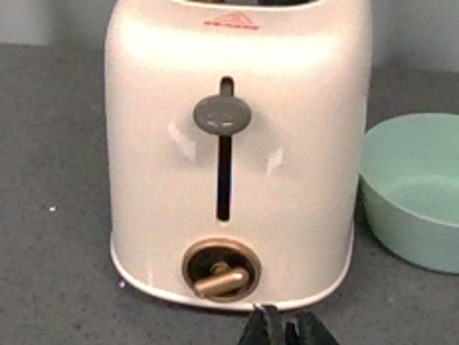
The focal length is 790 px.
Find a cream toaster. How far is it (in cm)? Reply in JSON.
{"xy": [236, 96], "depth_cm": 32.9}
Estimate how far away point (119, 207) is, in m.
0.397
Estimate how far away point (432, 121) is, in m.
0.521
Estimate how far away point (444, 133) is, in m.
0.522
